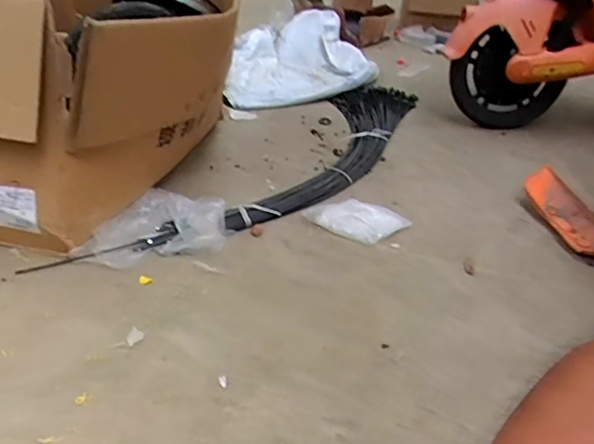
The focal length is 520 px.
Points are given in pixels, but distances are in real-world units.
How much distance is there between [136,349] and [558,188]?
1.142 m

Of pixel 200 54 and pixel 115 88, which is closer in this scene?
pixel 115 88

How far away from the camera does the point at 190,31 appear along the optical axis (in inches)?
39.12

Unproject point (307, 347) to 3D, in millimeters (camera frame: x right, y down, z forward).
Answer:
(19, 223, 930)

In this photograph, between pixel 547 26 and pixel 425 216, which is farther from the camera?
pixel 547 26

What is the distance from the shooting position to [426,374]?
0.881m

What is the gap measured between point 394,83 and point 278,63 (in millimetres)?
523

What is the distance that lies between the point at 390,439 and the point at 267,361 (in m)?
0.235

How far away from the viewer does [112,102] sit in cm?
96.8

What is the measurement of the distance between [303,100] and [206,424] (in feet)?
4.509

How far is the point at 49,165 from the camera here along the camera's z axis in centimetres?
99.7

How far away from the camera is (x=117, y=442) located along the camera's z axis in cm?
75.0

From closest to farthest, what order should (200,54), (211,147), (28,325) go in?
(28,325) < (200,54) < (211,147)

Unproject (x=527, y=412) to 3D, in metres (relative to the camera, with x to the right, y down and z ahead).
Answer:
(0.128, 0.106, 0.289)

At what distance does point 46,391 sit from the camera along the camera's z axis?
2.680 feet

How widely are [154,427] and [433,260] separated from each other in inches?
27.64

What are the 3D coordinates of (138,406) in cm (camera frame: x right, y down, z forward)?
(-24.2, 28.2, 79.8)

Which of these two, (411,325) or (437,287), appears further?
(437,287)

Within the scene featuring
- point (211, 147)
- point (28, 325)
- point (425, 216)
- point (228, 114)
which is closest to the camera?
point (28, 325)

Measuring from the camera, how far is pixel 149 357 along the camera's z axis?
2.914 ft

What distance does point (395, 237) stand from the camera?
1.215m

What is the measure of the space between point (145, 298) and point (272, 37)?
1.585 meters

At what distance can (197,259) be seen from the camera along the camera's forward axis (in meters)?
1.094
